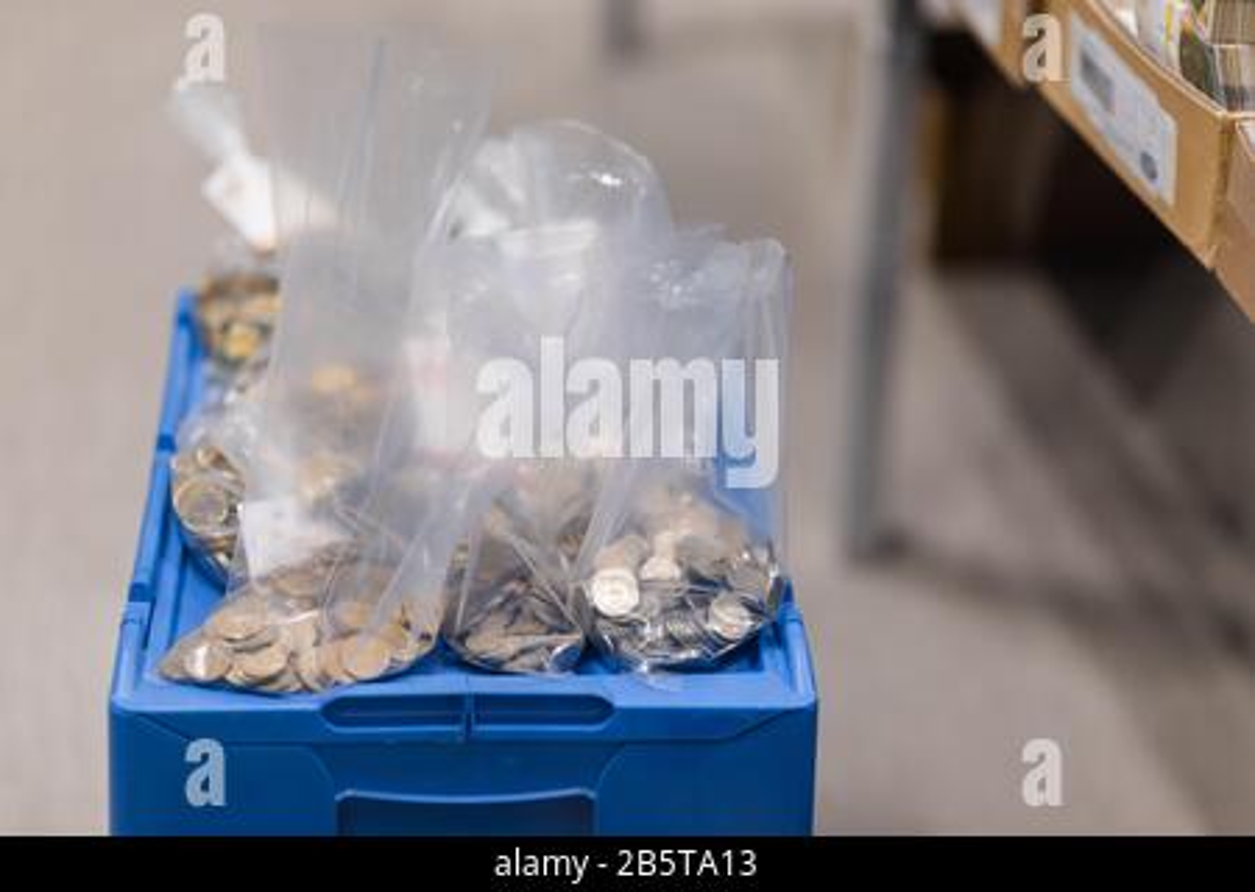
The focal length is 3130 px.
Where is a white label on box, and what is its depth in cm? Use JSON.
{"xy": [1125, 112], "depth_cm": 186.1}
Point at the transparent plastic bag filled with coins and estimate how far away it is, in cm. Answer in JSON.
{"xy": [347, 372], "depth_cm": 184.2}
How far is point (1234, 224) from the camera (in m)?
1.731
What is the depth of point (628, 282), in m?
1.762
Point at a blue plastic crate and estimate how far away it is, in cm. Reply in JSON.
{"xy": [444, 726], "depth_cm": 168.2}
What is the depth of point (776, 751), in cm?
168.1
